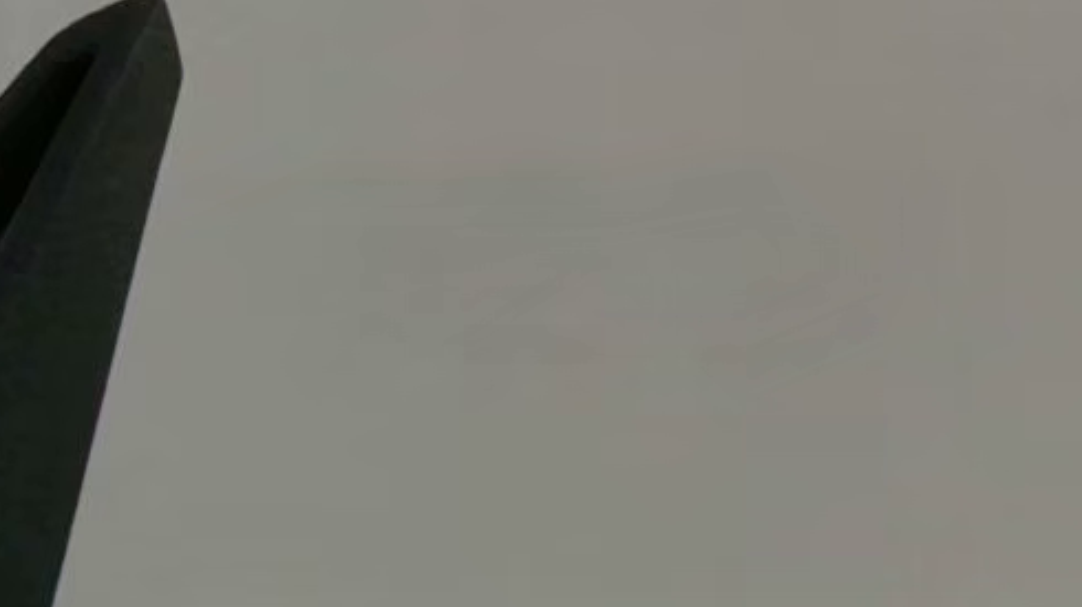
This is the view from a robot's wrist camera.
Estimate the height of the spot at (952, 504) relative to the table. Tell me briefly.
Its height is 0 mm.
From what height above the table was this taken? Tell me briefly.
It's 171 mm up.
